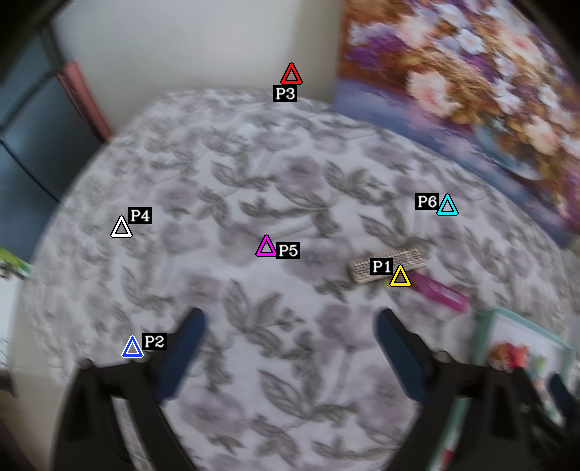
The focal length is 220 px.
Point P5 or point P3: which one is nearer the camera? Point P5 is closer.
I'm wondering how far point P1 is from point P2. Straight line: 31.4 centimeters.
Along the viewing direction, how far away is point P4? I'd estimate 26.6 centimeters.
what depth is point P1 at 21.2 centimeters, roughly.
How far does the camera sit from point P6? Roughly 24.2 centimeters.
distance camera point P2 It's about 19.6 centimeters away.
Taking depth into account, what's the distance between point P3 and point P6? About 38.4 centimeters apart.
